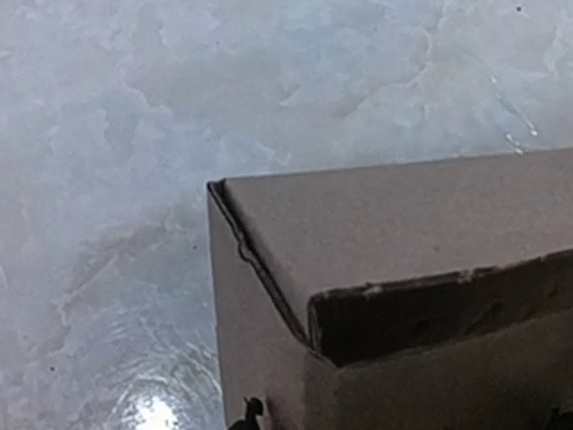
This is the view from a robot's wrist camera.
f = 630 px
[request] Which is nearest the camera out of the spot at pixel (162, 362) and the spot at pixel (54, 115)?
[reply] the spot at pixel (162, 362)
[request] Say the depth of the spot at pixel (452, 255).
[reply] 0.085 m
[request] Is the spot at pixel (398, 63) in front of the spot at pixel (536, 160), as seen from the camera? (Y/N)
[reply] N
